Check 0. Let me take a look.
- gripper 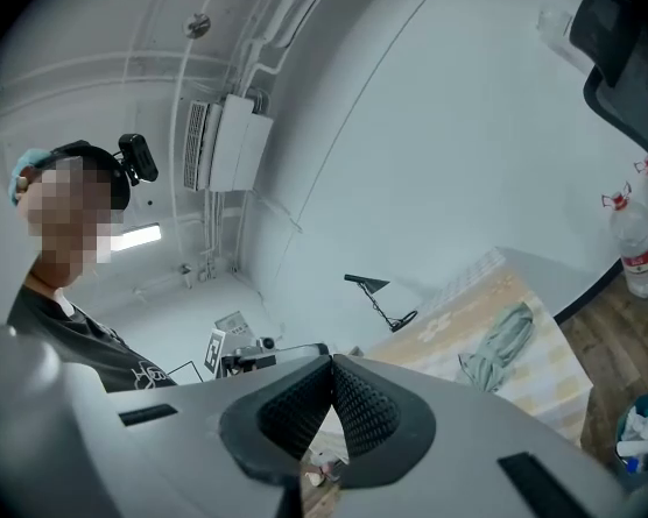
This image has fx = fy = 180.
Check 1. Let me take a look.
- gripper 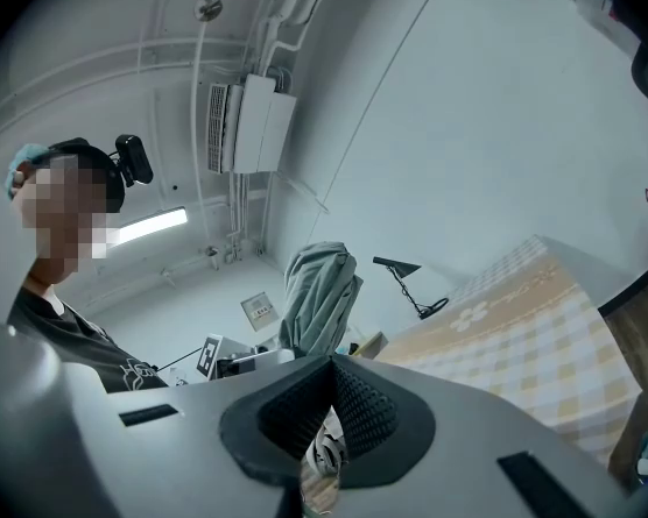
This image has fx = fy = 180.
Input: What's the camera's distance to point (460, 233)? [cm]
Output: 95
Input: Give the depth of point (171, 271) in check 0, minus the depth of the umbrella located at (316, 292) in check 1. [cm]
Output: 210
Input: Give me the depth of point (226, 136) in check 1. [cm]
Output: 138
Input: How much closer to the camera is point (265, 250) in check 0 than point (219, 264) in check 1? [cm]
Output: 42
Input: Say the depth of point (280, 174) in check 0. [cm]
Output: 190
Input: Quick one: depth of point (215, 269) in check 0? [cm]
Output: 286
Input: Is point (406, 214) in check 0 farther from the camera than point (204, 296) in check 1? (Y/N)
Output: N
